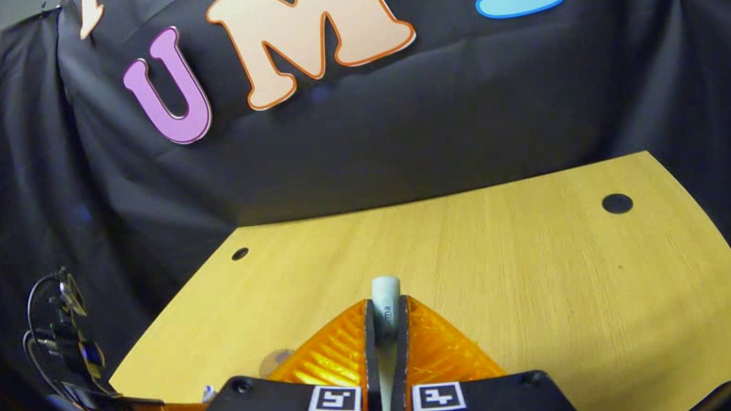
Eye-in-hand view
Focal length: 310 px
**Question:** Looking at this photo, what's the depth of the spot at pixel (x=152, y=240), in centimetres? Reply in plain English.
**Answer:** I'd estimate 90.1 centimetres.

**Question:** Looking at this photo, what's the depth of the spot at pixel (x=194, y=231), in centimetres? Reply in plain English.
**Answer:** I'd estimate 85.1 centimetres.

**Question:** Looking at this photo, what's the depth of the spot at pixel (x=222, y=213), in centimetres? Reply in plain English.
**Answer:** I'd estimate 81.4 centimetres.

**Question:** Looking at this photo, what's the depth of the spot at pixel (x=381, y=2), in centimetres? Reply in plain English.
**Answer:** I'd estimate 41.3 centimetres.

